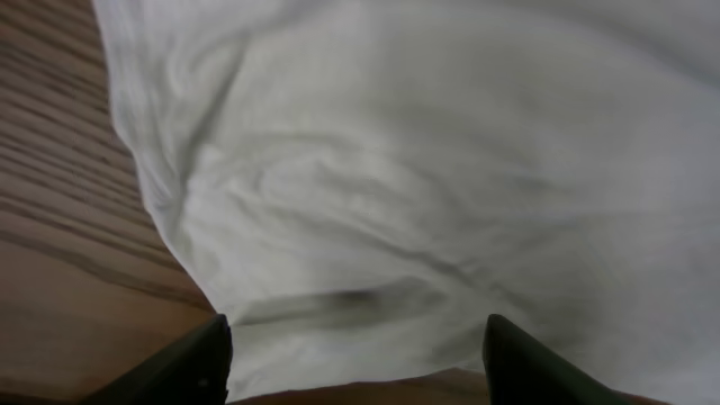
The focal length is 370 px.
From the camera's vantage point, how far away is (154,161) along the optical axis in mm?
158

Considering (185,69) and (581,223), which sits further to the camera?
(581,223)

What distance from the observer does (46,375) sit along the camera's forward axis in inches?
8.21

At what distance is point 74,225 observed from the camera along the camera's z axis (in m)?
0.168

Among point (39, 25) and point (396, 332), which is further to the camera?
point (396, 332)

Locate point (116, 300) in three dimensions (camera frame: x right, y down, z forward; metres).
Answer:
(-0.128, 0.051, 0.190)

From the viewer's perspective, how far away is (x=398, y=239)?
0.192 m

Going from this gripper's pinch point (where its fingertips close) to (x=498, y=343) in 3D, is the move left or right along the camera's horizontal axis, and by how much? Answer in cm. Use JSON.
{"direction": "right", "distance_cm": 3.3}

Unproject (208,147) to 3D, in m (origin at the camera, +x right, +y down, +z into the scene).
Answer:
(-0.066, -0.024, 0.158)

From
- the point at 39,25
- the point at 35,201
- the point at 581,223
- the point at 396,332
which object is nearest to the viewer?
the point at 39,25

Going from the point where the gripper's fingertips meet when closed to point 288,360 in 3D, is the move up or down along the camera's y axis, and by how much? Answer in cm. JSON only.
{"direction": "down", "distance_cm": 6.3}

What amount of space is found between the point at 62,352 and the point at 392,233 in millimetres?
196

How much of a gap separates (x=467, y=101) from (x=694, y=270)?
199 mm

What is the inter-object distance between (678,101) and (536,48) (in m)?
0.082

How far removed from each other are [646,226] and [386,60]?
18.0cm

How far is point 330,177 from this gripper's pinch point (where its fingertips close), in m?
0.090

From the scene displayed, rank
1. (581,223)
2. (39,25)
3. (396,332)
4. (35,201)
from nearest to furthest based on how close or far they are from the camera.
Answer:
(39,25), (35,201), (581,223), (396,332)

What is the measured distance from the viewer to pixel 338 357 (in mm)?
227

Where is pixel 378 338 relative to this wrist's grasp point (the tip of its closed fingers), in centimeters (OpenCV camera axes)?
(1.2, 4.9, 12.9)

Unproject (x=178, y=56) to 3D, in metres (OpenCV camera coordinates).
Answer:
(-0.070, -0.056, 0.139)

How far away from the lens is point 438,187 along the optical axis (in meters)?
0.180

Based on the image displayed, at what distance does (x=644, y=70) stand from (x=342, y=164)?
144 mm

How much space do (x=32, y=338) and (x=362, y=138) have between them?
208 millimetres

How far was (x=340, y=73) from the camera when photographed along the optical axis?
0.492 ft

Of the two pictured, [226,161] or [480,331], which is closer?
[226,161]

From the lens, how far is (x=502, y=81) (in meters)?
0.159

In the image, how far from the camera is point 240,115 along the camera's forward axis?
6.03 inches
